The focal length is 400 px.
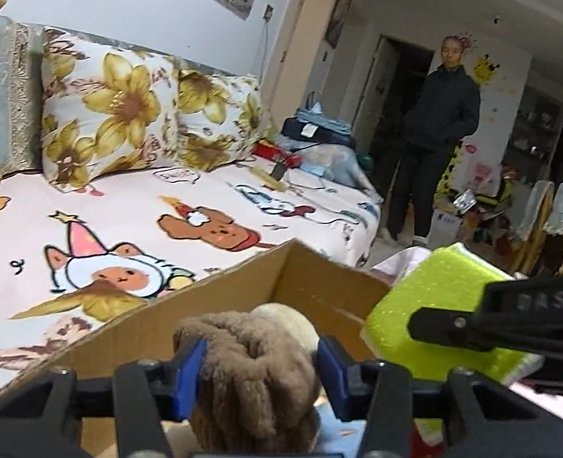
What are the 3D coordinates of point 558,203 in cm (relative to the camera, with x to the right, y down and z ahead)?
(164.6, -17.5, 197.8)

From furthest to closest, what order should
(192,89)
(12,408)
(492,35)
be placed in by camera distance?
(492,35), (192,89), (12,408)

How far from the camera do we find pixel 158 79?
39.14 inches

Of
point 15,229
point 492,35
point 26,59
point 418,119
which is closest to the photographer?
point 15,229

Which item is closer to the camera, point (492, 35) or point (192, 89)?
point (192, 89)

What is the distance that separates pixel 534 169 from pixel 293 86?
10.236ft

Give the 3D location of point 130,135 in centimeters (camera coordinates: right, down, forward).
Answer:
(-36.0, -22.7, 90.1)

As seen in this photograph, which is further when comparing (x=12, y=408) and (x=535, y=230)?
(x=535, y=230)

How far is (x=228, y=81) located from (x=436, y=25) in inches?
126.54

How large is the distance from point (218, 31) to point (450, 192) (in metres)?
3.09

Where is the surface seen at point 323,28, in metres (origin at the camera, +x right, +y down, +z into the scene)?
(0.325, -1.502, 2.747)

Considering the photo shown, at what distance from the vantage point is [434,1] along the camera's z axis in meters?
3.18

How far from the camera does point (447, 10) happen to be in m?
3.26

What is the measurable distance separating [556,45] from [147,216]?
379.1 cm

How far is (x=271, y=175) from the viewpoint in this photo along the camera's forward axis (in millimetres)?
1487

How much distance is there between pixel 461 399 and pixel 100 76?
920mm

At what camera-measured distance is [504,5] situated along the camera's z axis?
257.1 centimetres

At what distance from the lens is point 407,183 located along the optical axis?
2.38m

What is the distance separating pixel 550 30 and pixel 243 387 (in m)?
3.78

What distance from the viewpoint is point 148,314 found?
19.3cm

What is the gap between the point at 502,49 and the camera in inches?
134.09

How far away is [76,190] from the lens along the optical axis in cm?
78.7
